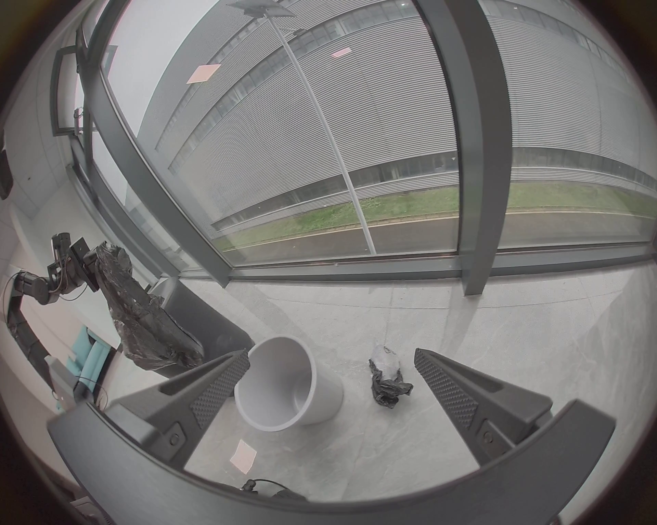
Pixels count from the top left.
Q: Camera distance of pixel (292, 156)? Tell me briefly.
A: Pixel (292, 156) sits 52.7 centimetres from the camera.
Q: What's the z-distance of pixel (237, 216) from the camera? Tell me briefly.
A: The distance from the camera to pixel (237, 216) is 82.8 centimetres.
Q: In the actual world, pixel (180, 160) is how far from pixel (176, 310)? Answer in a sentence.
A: Pixel (176, 310) lies at a distance from pixel (180, 160) of about 74.6 centimetres.
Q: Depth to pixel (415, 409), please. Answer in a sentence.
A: The distance from the camera to pixel (415, 409) comes out to 35.9 centimetres.
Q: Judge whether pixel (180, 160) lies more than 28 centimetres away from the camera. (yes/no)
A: yes
